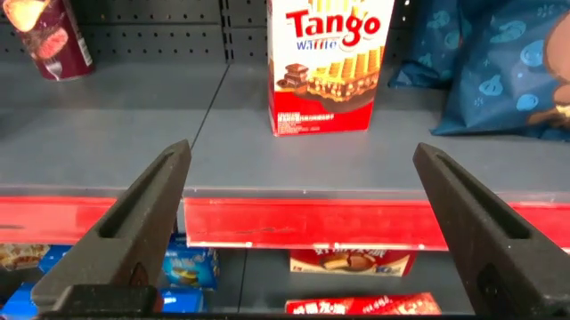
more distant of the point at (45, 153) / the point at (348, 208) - the point at (45, 153)
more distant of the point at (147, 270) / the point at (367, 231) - the point at (367, 231)
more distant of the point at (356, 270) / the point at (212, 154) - the point at (356, 270)
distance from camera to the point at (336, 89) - 30.7 centimetres
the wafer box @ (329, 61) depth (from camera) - 28.9 centimetres
